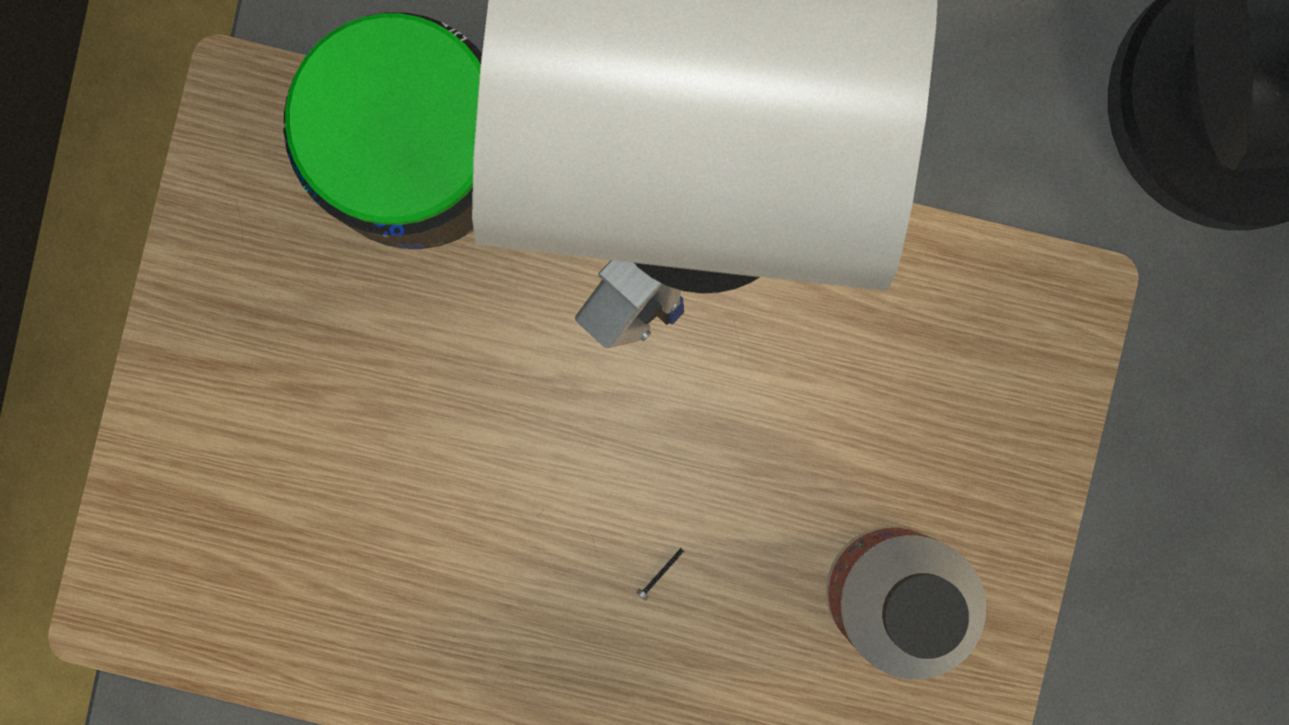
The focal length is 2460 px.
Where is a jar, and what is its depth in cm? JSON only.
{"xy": [389, 128], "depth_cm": 91.2}
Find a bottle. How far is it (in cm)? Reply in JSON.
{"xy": [906, 602], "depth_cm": 88.2}
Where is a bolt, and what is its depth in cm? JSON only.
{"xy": [660, 574], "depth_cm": 101.0}
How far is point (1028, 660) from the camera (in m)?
1.013
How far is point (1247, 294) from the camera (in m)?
1.018
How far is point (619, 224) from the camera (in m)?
0.627
